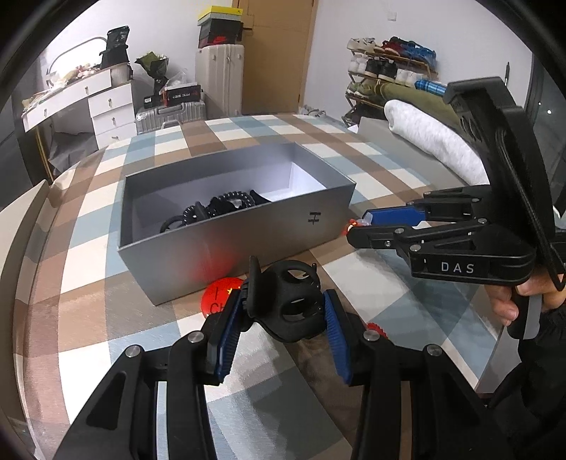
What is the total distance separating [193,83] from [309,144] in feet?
3.949

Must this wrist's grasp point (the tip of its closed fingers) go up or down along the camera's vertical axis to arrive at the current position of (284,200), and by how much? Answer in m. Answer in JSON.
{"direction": "up", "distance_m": 0.063}

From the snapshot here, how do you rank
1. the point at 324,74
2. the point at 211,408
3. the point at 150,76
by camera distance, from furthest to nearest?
the point at 324,74 → the point at 150,76 → the point at 211,408

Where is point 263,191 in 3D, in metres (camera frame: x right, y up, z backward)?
(-0.024, 0.060, -0.252)

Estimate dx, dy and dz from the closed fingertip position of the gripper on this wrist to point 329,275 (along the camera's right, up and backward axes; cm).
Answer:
(4.1, 0.6, -5.6)

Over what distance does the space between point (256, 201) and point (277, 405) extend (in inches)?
7.44

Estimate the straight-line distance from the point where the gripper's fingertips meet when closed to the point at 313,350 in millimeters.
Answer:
47

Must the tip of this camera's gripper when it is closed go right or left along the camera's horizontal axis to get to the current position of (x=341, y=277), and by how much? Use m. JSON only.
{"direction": "right", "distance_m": 0.051}

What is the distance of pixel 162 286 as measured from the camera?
0.135 metres

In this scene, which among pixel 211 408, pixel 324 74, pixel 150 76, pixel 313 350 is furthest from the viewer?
pixel 324 74

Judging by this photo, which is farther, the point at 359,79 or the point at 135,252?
the point at 359,79

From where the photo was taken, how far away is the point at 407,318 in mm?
160

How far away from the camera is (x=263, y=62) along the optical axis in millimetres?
1616

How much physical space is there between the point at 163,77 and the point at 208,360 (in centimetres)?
199.8

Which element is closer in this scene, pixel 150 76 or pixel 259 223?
pixel 259 223

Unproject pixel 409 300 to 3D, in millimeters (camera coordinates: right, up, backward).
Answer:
(117, -54, -173)

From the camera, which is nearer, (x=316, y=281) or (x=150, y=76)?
(x=316, y=281)

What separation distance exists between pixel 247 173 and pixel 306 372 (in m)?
0.196

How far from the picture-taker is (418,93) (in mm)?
303

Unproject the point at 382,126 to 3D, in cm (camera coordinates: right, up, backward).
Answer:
(24.2, 28.1, -43.9)

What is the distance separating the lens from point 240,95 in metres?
1.383

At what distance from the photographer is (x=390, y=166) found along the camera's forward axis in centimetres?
38.8

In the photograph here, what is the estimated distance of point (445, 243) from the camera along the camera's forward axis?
0.324ft

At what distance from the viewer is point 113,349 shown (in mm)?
111

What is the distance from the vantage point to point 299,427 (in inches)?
3.88

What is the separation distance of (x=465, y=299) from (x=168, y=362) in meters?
0.273

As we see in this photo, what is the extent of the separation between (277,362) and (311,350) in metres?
0.025
